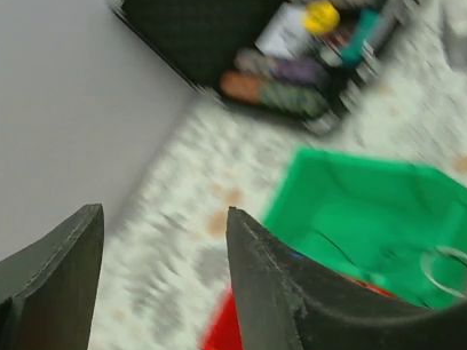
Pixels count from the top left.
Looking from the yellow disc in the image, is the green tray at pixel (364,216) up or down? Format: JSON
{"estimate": "down"}
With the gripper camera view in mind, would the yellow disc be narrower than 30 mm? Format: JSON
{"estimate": false}
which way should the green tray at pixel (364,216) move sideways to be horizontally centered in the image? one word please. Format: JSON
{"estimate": "left"}
